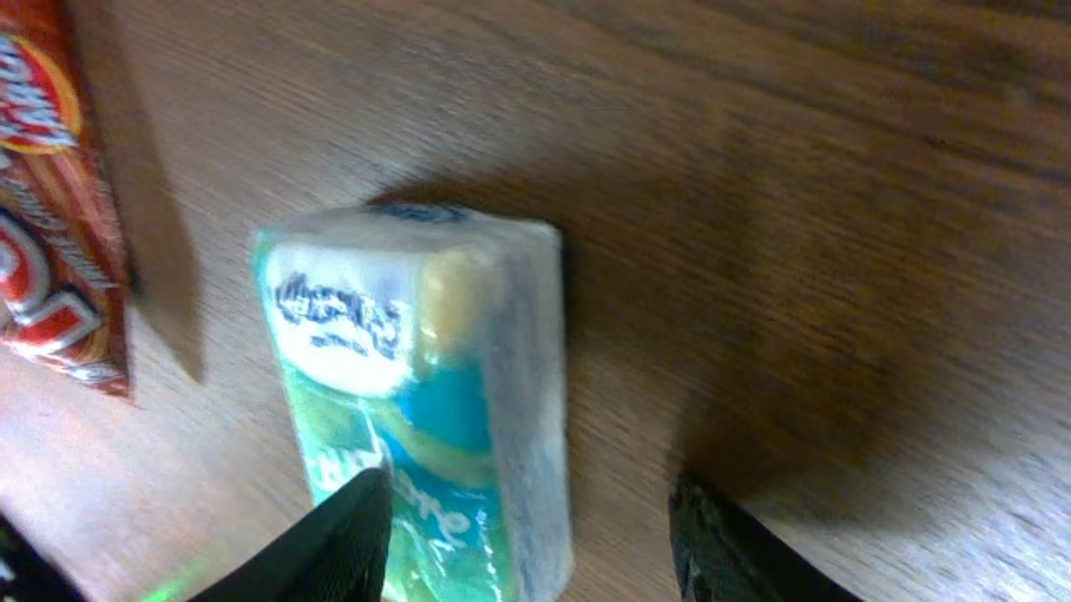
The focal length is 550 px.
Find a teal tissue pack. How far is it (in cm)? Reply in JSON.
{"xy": [410, 290], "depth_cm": 7.2}
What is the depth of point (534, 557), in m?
0.10
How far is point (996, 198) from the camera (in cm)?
6.0
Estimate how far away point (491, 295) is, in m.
0.07
